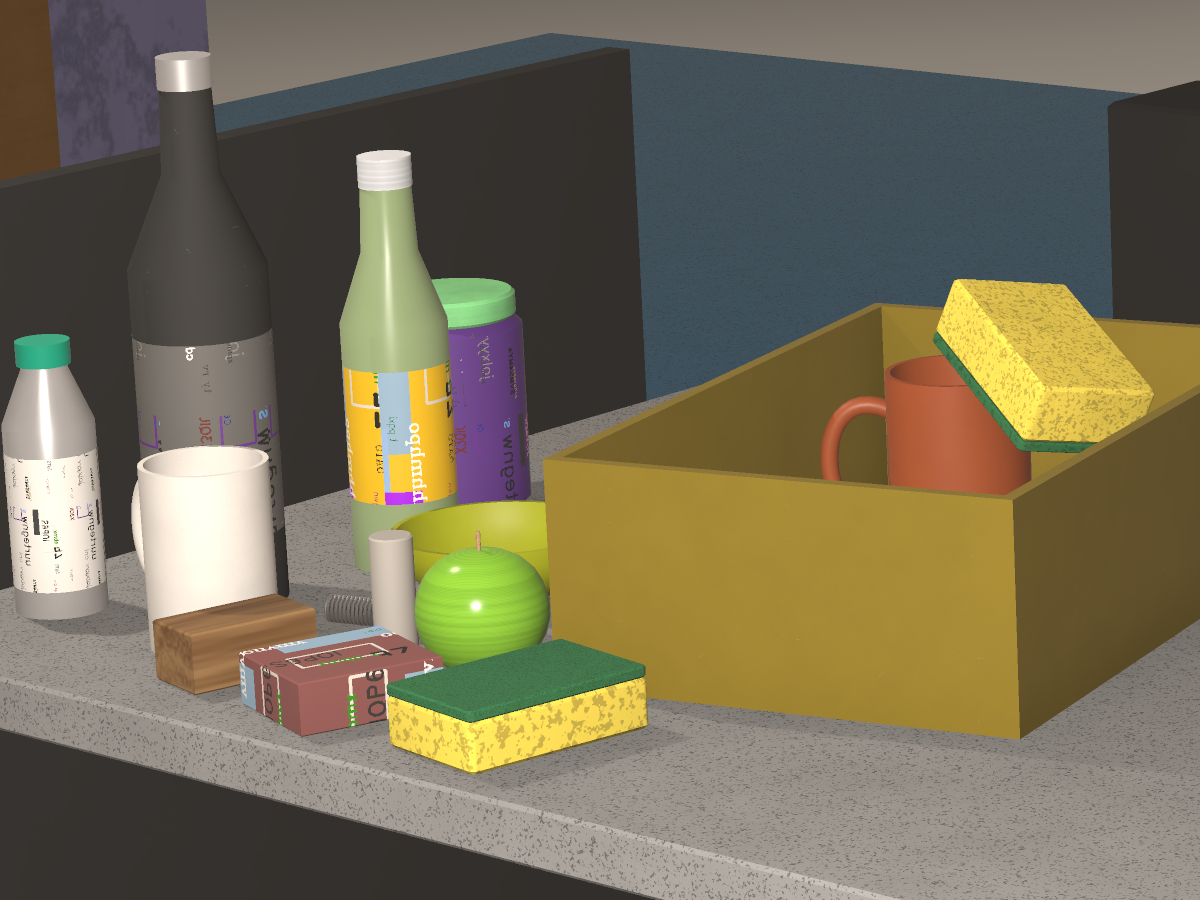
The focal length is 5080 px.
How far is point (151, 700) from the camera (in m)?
2.604
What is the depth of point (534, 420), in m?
3.446
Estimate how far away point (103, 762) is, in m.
3.200
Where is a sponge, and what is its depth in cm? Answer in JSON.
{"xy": [517, 706], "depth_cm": 246.0}
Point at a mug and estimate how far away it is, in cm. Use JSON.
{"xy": [203, 528], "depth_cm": 265.4}
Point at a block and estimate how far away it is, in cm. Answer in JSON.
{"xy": [220, 638], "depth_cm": 261.1}
